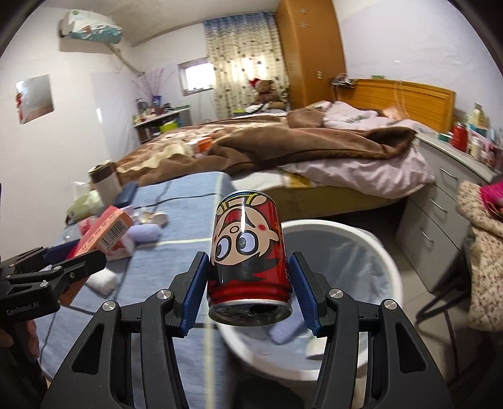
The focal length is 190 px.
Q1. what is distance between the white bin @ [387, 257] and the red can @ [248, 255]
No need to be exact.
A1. The distance is about 0.22 metres.

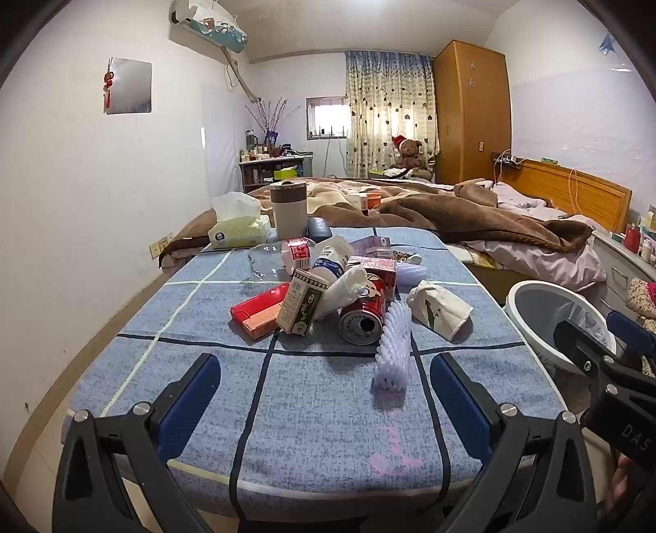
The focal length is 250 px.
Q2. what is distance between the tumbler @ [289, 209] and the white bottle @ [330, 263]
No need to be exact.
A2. The distance is about 0.24 metres.

